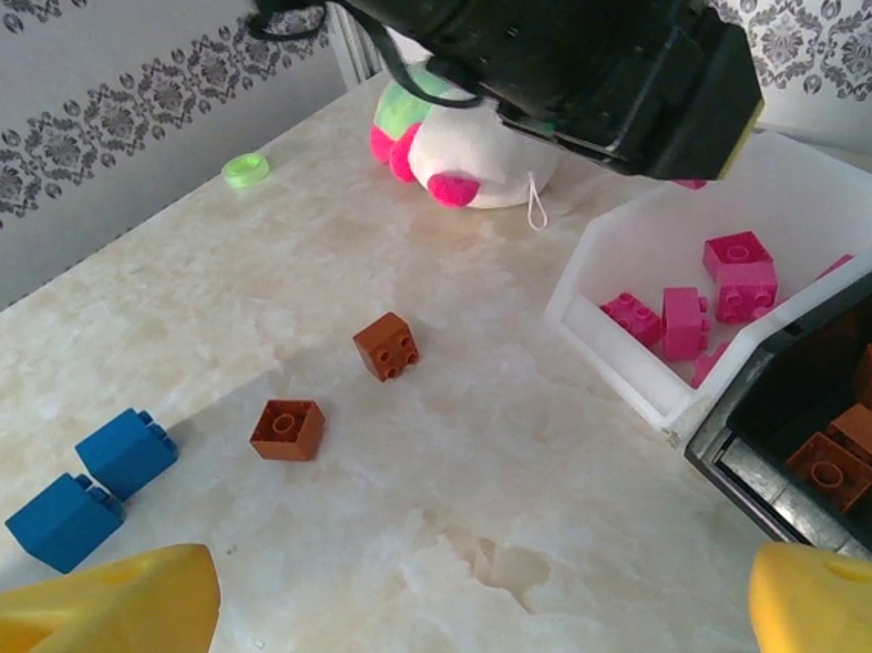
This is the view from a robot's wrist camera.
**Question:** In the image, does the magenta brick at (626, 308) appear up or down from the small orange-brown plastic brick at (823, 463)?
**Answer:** up

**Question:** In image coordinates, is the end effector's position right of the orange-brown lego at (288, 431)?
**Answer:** yes

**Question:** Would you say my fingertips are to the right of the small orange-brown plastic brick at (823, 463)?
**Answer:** no

